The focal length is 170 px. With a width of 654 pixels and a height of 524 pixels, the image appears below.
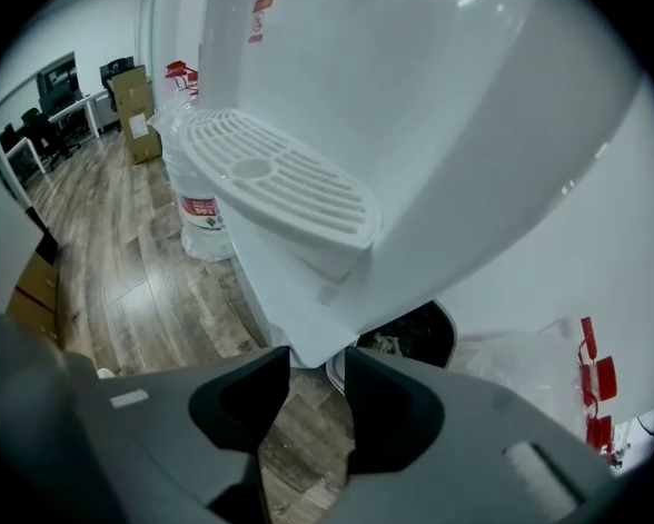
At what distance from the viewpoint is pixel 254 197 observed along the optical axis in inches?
2.51

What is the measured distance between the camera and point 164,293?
38.9 cm

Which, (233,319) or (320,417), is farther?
(233,319)

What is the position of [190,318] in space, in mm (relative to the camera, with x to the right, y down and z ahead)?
(-389, 162, 382)

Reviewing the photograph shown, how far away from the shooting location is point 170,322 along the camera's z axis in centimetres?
35.5

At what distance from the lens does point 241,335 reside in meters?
0.405

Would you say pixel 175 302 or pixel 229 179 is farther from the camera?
pixel 175 302

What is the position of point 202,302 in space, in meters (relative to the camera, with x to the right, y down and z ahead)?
(-0.368, 0.119, 0.419)

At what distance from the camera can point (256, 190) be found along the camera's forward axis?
6.6 centimetres

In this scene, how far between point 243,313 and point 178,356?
0.222m

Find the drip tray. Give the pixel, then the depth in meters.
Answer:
[281, 189], 0.068 meters

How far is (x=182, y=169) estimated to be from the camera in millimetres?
254

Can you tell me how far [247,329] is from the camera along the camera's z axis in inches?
16.46

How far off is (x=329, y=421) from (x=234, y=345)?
12.82 inches

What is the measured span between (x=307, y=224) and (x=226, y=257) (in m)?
0.538

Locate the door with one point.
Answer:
[289,284]

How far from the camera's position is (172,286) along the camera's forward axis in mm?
410

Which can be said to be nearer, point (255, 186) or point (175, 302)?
point (255, 186)

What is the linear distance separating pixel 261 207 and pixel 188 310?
52.7 cm
